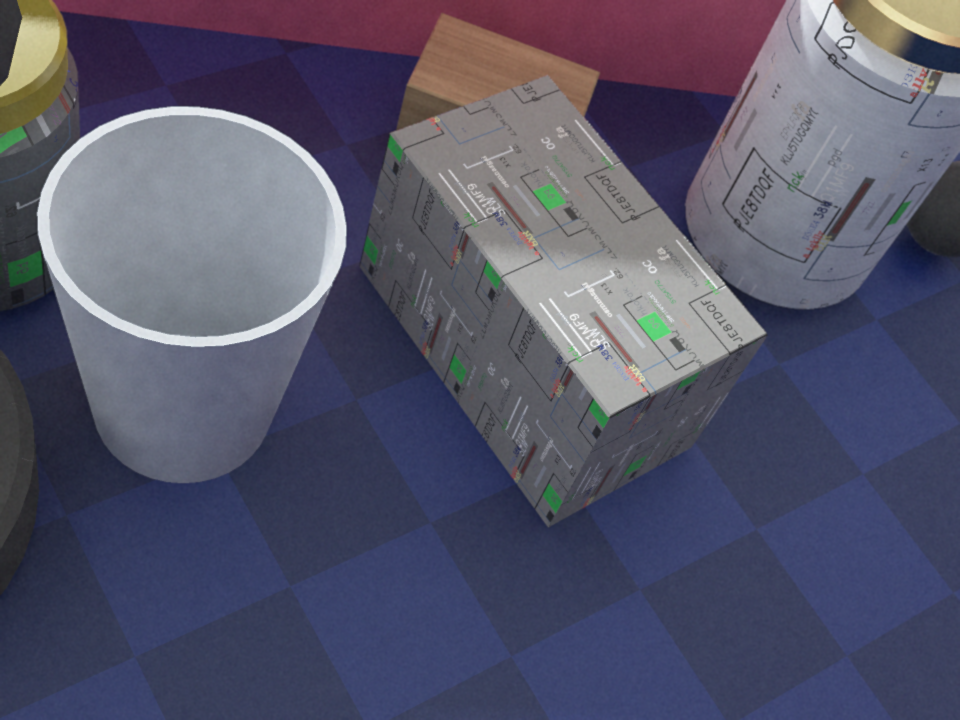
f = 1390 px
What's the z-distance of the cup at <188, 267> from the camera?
46.3 cm

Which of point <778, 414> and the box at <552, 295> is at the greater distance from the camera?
point <778, 414>

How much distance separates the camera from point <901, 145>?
47.2 cm

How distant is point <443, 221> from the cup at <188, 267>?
8.6 cm

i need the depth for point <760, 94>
49.8 cm

